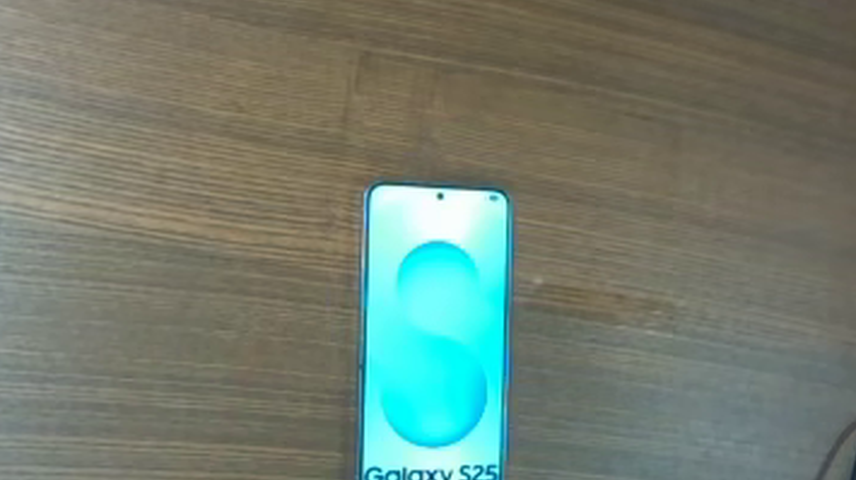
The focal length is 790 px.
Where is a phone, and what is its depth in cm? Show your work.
Location: (437, 227)
Endpoints: (359, 341), (506, 346)
Apparent span = sqrt((506 - 359)^2 + (346 - 341)^2) = 147 px
True span ≈ 6.9 cm
Distance from the camera = focal length * true span / apparent span = 790 * 6.9 / 147 = 37.1 cm
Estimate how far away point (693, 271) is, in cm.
39.8
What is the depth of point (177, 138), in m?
0.337
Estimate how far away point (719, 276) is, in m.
0.402
